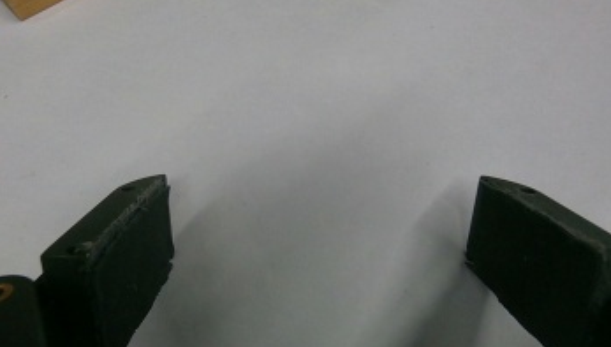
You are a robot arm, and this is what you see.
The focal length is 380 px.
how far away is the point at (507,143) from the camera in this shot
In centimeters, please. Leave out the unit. 13.1
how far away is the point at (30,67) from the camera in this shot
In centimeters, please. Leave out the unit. 13.5
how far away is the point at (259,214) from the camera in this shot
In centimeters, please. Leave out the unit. 11.7
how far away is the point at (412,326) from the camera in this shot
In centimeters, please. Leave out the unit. 10.5
